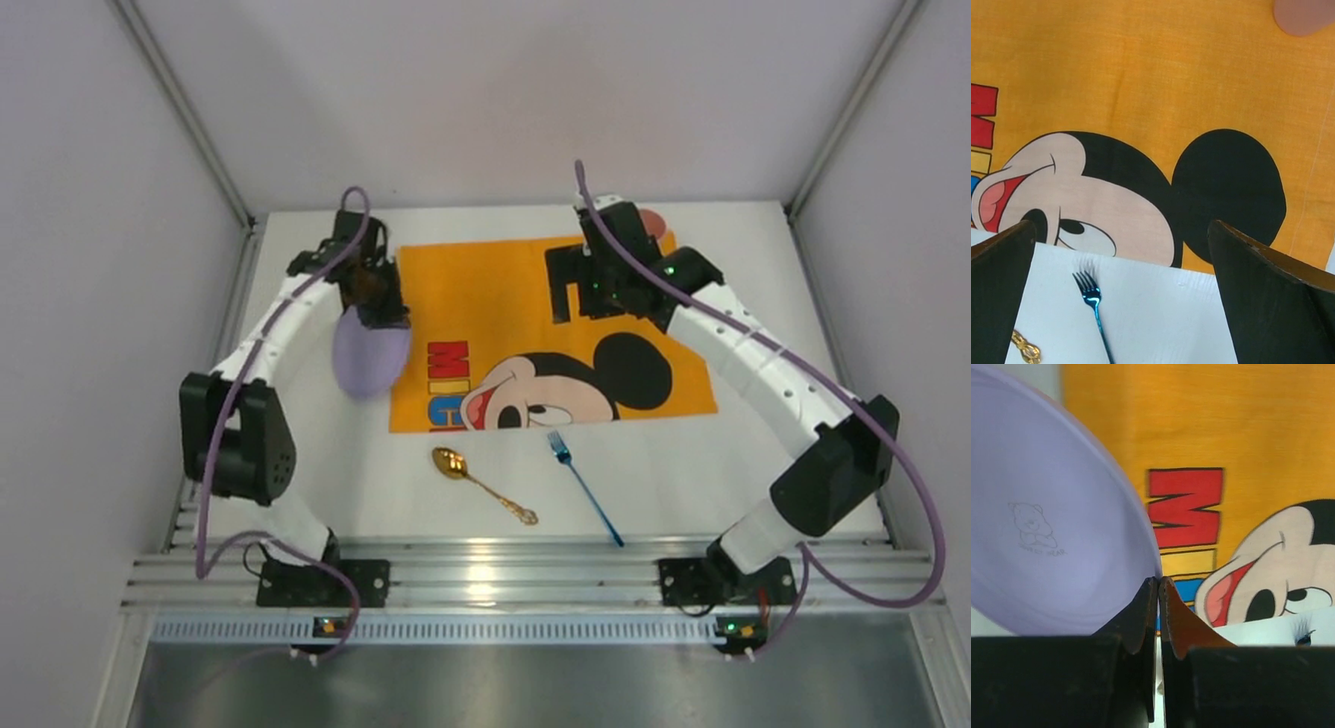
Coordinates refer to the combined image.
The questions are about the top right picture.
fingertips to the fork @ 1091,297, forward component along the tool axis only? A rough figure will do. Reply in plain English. Around 5 cm to go.
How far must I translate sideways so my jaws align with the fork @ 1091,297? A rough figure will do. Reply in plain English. 4 cm left, roughly.
